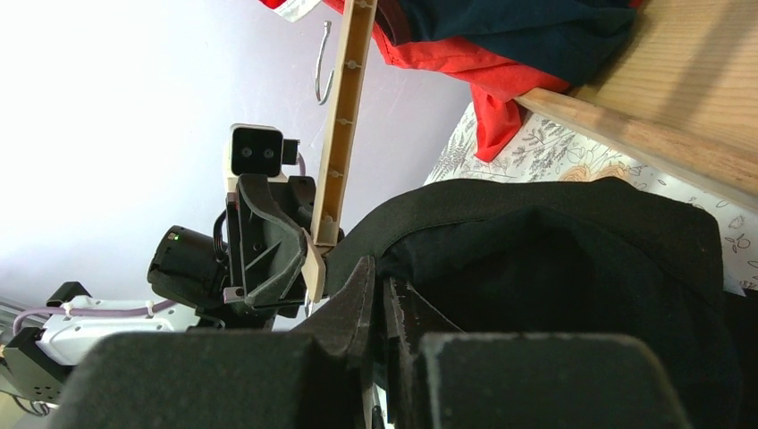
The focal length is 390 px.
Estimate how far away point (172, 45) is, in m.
0.637
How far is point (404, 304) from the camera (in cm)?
9.5
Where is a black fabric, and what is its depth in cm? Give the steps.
Position in the image: (530, 256)
Edges: (385, 203), (726, 328)
Apparent span = √((726 - 385)² + (328 - 203)²) = 363 px
Actual span ≈ 13.1 cm
Depth = focal length × actual span / apparent span = 390 × 13.1 / 363 = 14.1 cm
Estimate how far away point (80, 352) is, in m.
0.407
